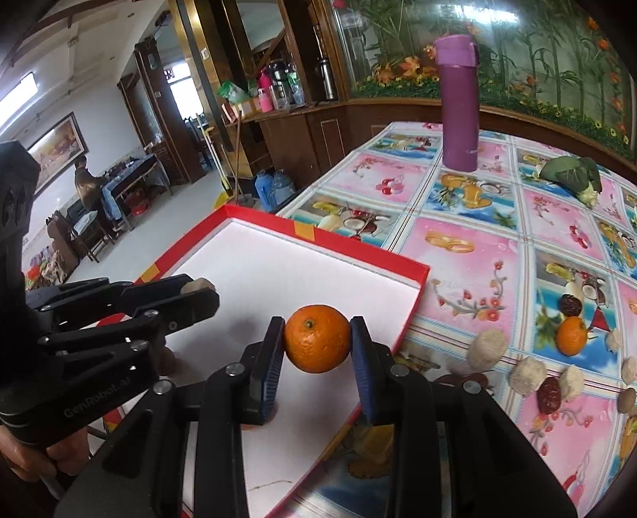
What is the depth value of pixel (256, 350) in inches? Leave out the unit.
3.7
So how far away from us is pixel (421, 92) in this picture in inches? Leave out the unit.
36.7
Out of pixel (443, 390) and pixel (314, 171), which is closer in?
pixel (443, 390)
